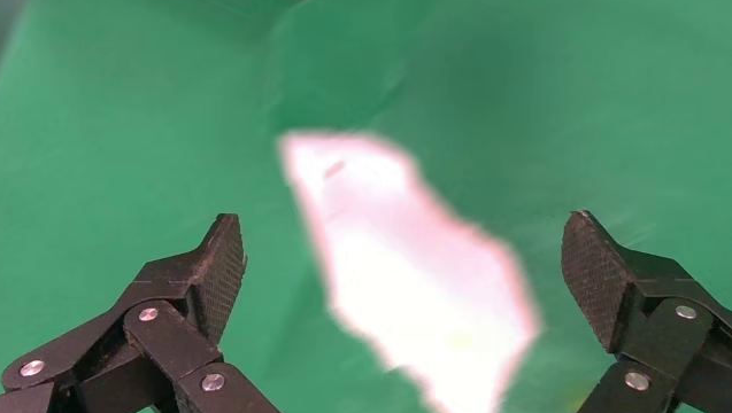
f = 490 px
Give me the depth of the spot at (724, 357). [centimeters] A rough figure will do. 10 cm
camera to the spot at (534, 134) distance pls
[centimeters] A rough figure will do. 23 cm
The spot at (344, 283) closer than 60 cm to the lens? Yep
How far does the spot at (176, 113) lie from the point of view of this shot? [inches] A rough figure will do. 11 in
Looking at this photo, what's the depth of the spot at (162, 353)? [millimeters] 93 mm
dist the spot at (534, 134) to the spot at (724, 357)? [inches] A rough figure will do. 6 in
